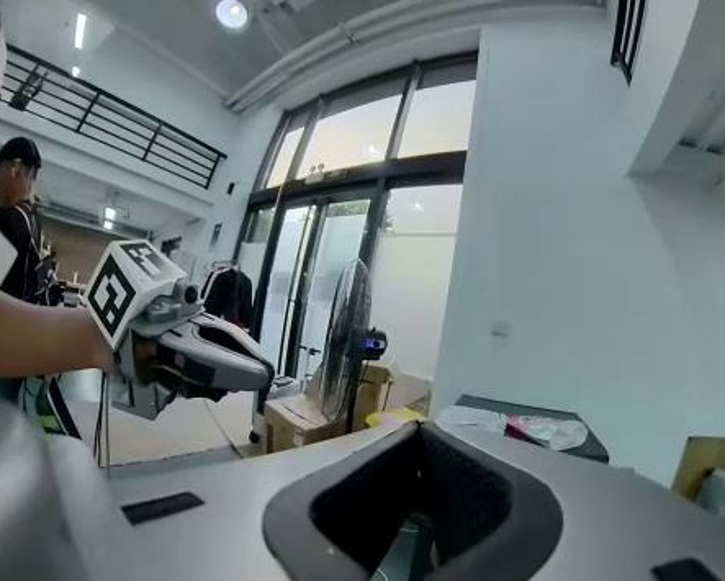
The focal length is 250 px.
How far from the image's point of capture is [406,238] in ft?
7.36

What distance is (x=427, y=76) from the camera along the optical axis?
2.43m

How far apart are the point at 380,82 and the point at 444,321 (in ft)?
10.87

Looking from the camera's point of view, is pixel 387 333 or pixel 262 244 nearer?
pixel 387 333

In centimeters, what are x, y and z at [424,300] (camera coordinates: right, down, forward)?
(51.5, 8.0, 202.5)

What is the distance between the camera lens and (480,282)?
1471 millimetres

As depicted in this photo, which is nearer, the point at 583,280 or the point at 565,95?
the point at 583,280

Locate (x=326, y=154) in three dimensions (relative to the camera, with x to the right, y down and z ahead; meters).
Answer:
(-0.517, -1.744, 3.077)

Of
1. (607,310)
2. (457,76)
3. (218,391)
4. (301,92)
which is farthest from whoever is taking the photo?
(301,92)

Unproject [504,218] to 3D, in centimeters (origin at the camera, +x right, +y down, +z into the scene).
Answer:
(92.3, -50.0, 143.9)

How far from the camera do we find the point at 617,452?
76.5 centimetres

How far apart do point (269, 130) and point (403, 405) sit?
15.287 feet

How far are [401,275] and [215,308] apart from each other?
224.6 centimetres

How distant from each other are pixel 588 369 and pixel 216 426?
285.2 centimetres

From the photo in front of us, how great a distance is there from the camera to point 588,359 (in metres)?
1.00

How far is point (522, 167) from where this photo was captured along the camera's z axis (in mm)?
1412

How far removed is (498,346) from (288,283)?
2431 millimetres

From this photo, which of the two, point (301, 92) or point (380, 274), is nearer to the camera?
point (380, 274)

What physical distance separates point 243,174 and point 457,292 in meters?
3.92

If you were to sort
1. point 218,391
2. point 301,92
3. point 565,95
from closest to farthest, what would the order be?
point 218,391, point 565,95, point 301,92

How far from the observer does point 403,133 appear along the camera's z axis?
2.42m

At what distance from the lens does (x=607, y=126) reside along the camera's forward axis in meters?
1.05

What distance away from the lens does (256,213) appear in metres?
3.83
